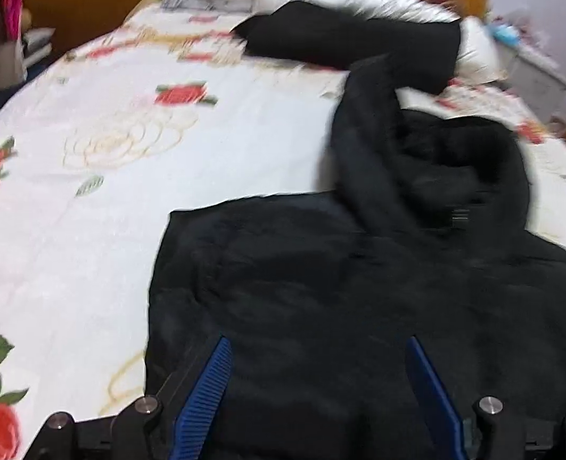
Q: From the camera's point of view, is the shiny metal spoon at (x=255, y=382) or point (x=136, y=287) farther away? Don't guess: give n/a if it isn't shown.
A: n/a
